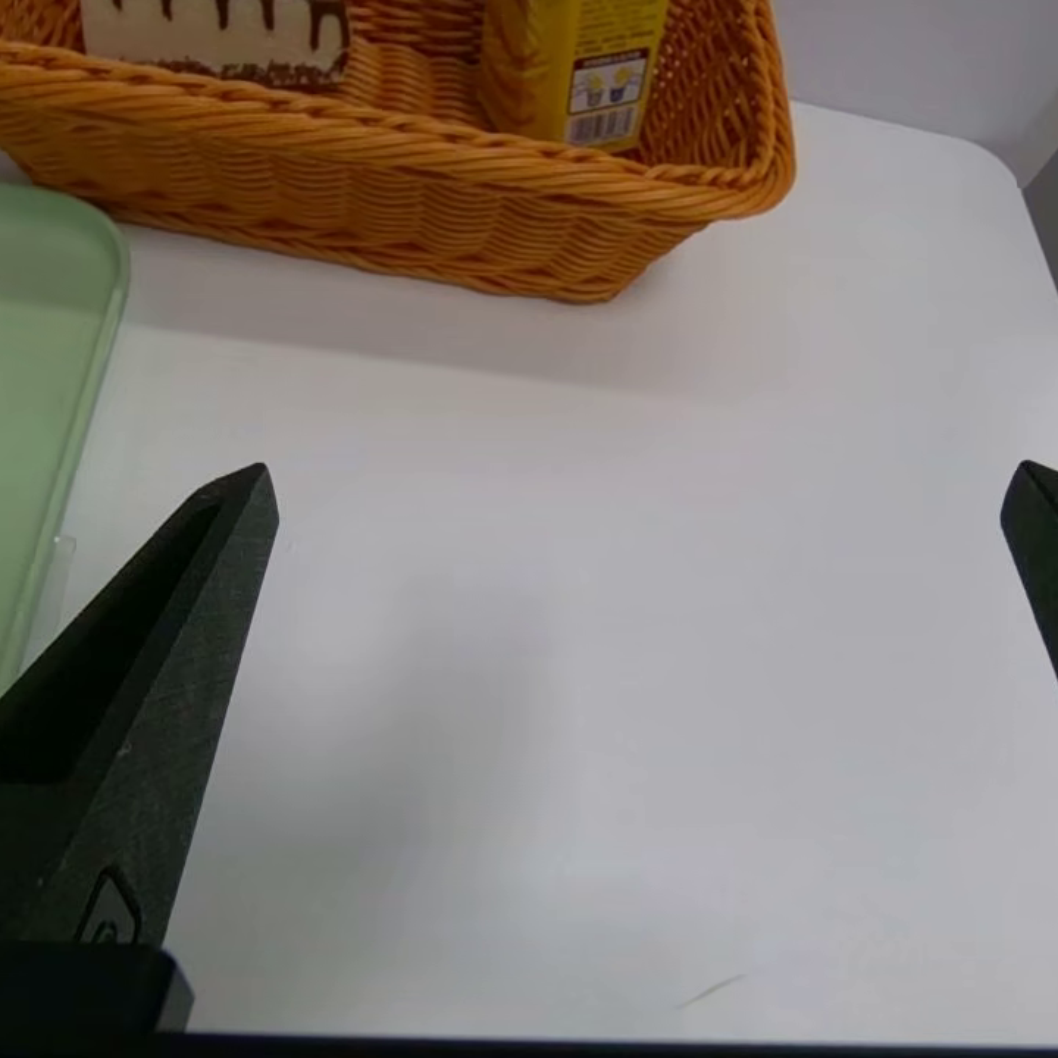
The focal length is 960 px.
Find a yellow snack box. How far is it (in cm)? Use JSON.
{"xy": [569, 49], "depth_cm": 34.6}
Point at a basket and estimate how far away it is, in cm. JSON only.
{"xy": [366, 178], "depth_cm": 30.3}
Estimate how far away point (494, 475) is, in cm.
33.1
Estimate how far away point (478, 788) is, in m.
0.276
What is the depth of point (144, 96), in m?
0.263
